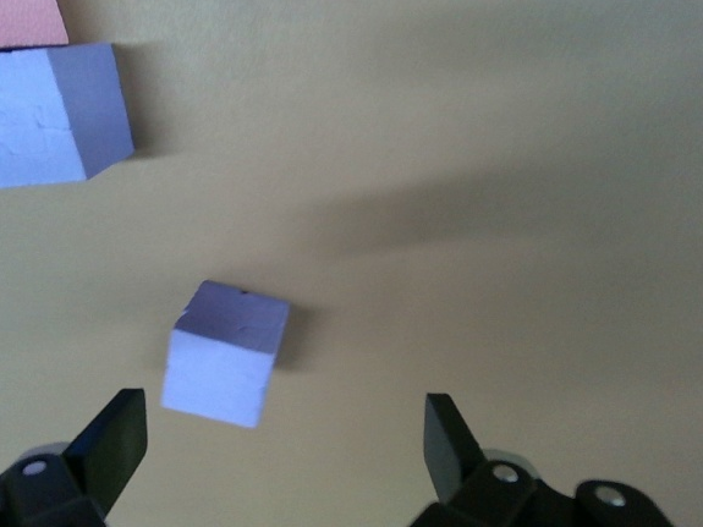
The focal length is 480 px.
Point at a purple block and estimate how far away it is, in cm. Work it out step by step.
Position in the image: (228, 350)
Edges: (206, 417), (238, 289)
Size in pixels = √((238 - 206)² + (417 - 289)²) = 132 px
Physical size ≈ 8.1 cm
Depth = focal length × physical size / size in pixels = 480 × 8.1 / 132 = 29.5 cm
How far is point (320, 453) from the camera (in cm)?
37.2
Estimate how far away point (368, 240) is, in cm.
29.7
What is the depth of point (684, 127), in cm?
25.7
